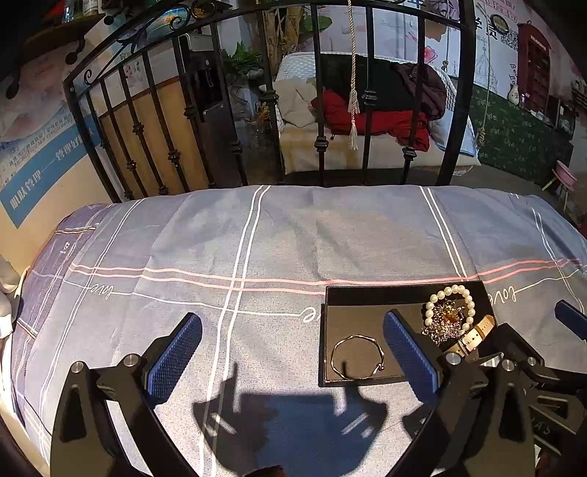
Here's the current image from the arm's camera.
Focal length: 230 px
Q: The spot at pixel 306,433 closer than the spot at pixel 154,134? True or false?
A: True.
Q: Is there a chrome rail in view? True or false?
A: False.
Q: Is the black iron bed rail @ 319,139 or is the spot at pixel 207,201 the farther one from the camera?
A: The black iron bed rail @ 319,139 is more distant.
